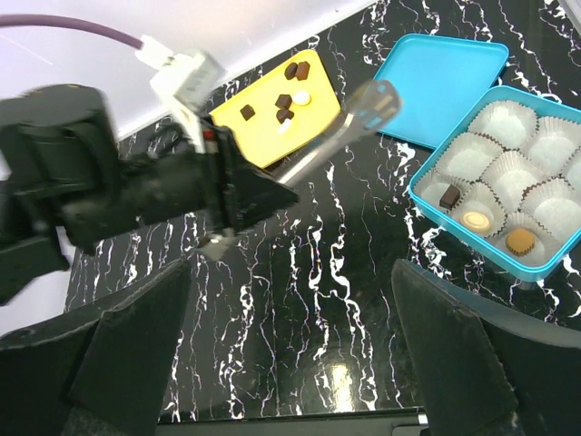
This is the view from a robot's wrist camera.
Estimate the real-world distance between the black marbled table at (x=345, y=273) and the teal lid at (x=445, y=82). No need to be exact.
about 13 inches
Estimate the real-world distance between the spot at (x=165, y=74) and the orange tray at (x=264, y=127). No need to be exact.
about 18 inches
Estimate the real-world distance between the spot at (x=274, y=200) and the spot at (x=140, y=15). No need to be exact.
about 24 inches
Estimate the real-world distance between the spot at (x=211, y=421) and the spot at (x=123, y=174). No need to be exact.
about 17 inches
Estimate the real-world distance between the spot at (x=567, y=193) and the spot at (x=222, y=177). No need to be exact.
about 15 inches
The orange tray at (x=264, y=127) vs the teal lid at (x=445, y=82), which is nearer the lens?
the teal lid
